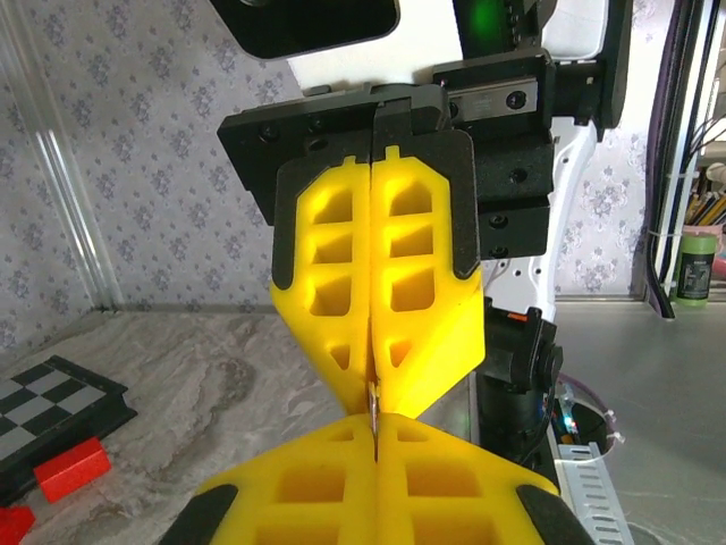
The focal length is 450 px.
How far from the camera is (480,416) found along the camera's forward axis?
1.573ft

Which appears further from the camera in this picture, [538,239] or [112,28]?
[112,28]

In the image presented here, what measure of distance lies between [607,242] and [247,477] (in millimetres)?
759

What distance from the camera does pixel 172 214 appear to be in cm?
83.1

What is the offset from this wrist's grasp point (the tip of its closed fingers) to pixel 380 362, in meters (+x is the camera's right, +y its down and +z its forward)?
(0.001, -0.016, 0.003)

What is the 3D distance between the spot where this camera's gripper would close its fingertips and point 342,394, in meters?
0.012

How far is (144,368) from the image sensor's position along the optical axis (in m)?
0.661

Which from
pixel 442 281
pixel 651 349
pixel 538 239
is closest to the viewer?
pixel 442 281

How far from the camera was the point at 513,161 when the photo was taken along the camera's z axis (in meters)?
0.138

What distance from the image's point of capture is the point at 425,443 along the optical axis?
7.6 cm

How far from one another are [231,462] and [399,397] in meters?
0.451

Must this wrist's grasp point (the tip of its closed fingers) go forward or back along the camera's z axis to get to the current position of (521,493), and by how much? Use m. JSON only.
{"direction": "back", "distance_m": 0.032}

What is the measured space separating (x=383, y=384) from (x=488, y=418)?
411 millimetres

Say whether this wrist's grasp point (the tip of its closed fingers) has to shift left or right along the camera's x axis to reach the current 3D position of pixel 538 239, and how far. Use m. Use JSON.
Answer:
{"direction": "right", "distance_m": 0.058}

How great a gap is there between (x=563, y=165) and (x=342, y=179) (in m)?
0.357

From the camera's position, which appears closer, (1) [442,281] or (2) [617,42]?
(1) [442,281]

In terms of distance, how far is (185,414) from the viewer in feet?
1.828

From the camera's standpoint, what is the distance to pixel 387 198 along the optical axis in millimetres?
111

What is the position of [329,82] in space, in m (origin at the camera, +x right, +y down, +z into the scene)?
(-0.012, -0.060, 0.140)

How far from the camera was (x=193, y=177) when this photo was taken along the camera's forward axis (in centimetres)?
79.4

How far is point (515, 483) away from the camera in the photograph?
0.064m

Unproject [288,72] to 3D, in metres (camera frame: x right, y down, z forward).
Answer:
(-0.125, -0.316, 0.695)

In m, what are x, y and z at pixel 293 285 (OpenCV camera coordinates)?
(-0.018, 0.003, 0.107)

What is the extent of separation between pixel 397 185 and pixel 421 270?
0.95 inches

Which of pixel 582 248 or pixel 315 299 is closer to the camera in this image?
pixel 315 299

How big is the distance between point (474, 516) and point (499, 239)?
0.112 meters

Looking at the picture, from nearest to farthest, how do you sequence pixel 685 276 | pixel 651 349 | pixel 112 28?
pixel 651 349, pixel 685 276, pixel 112 28
